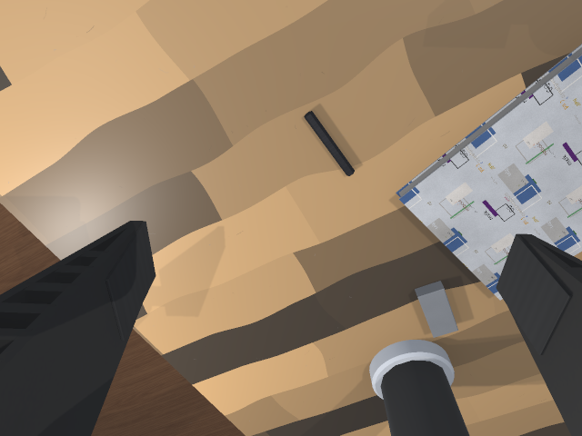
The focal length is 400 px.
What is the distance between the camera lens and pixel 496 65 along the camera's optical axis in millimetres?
289

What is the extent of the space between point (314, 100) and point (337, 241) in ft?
0.429

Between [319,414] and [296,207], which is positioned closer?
[296,207]

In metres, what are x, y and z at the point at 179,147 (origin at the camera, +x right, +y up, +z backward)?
(-0.089, 0.057, -0.321)

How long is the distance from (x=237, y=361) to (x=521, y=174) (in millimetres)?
341

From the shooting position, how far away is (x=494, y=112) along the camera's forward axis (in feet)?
1.006

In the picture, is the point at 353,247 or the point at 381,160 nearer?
the point at 381,160

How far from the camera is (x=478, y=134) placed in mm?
307

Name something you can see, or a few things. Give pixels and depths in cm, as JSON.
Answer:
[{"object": "book", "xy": [510, 177], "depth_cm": 32.1}, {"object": "block", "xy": [436, 309], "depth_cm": 39.3}]

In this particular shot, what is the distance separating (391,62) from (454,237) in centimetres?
16.0

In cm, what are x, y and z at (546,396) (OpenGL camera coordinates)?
(30.8, -21.6, -48.3)

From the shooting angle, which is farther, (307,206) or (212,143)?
(307,206)

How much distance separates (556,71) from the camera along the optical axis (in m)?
0.286

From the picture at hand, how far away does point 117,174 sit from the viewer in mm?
334

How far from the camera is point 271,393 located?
481mm

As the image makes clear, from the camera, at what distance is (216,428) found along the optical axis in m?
1.571

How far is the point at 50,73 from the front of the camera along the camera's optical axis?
292mm

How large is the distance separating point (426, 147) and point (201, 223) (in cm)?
20.2
